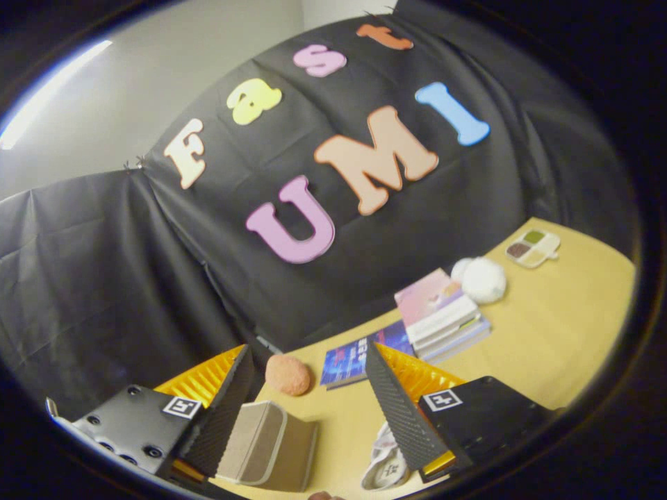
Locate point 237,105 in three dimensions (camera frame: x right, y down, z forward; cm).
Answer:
(-38.2, -72.2, 72.2)

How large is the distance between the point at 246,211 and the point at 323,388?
79.1 centimetres

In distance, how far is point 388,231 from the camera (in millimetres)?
811

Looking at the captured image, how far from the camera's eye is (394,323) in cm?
60.9

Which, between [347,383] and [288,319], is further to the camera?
[288,319]

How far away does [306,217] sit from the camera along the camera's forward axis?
843 millimetres

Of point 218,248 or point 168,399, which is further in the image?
point 218,248

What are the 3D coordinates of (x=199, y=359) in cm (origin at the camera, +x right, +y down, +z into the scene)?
(-49.8, 47.8, 66.2)

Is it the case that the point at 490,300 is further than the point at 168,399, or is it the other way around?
the point at 490,300

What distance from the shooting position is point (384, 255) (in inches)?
33.05

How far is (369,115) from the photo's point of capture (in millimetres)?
687

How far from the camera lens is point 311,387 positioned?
1.856ft

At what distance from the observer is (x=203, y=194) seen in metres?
0.868

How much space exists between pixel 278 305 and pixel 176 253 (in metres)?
0.532

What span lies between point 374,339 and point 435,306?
21.5cm

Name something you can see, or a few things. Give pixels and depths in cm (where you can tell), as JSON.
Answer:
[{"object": "orange ball", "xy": [287, 375], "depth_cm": 55.5}, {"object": "white shoe", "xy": [385, 462]}, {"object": "table", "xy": [554, 333]}, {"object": "beige storage box", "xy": [266, 444]}, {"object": "white plush", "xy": [479, 278], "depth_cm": 46.6}]

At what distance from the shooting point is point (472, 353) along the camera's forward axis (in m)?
0.376

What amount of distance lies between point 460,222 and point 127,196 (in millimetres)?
1470
